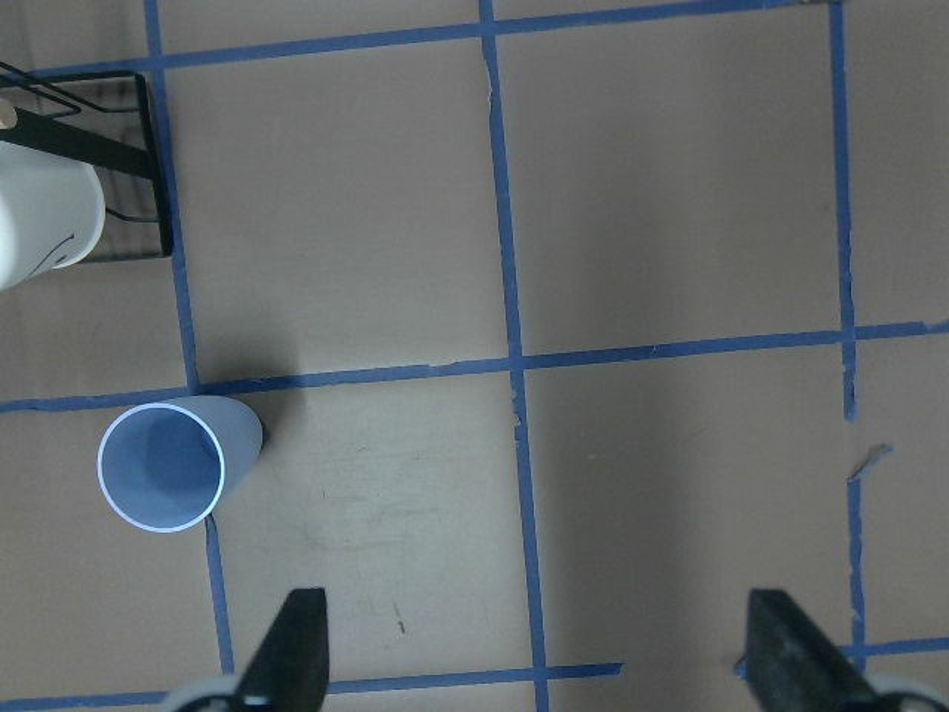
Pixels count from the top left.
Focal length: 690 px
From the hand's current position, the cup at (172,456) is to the left.
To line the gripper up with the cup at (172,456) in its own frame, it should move 232mm to the left and 47mm down.
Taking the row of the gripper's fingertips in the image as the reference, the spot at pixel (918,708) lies below it.
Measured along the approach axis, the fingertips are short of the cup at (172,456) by 329mm.
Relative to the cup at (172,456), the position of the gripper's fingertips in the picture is lower.
